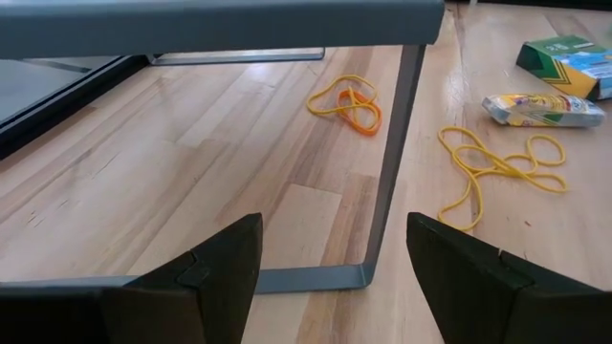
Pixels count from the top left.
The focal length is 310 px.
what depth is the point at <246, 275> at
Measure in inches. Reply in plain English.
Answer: Roughly 3.4 in from the viewpoint.
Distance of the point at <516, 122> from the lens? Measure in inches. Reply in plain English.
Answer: 11.3 in from the camera.
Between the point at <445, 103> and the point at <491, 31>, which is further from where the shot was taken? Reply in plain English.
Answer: The point at <491, 31>, I'd say.
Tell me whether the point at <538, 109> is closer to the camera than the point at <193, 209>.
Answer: No.
